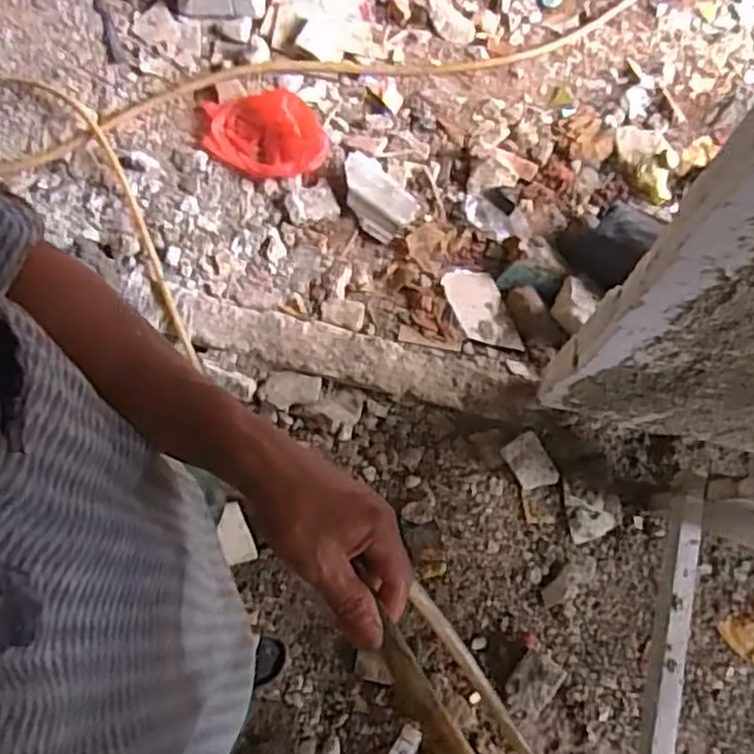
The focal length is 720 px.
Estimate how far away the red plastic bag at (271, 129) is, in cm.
161.5
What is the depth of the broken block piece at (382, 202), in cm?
157.7
